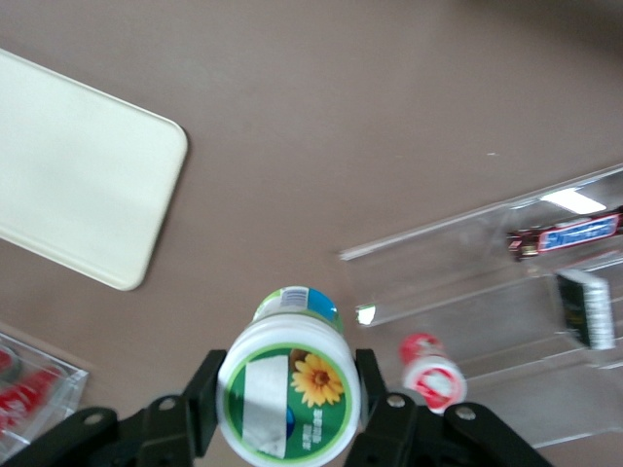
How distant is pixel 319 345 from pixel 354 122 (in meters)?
0.430

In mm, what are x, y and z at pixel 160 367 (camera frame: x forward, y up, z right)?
(587, -210, -245)

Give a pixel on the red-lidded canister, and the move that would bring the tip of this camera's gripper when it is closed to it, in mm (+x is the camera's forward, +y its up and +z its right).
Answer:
(432, 374), offset (215, -86, 125)

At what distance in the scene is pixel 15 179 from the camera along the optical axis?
0.569 meters

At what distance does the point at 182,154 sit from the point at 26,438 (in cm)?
51.5

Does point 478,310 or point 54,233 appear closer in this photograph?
point 478,310

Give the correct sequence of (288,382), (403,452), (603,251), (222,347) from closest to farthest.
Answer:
(403,452)
(288,382)
(603,251)
(222,347)

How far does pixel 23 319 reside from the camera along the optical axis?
23.57 inches

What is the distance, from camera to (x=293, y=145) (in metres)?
0.526

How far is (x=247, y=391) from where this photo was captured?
0.436 feet

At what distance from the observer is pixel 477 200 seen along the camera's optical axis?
0.511 meters

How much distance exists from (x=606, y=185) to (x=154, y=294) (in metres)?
0.658

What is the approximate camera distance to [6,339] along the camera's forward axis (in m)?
0.603

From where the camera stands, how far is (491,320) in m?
0.505

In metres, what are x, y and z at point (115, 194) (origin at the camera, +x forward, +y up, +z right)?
(0.557, 0.060, -0.300)

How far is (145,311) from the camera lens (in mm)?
578

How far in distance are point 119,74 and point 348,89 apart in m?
0.330

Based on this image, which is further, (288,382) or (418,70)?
(418,70)

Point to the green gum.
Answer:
[289, 402]
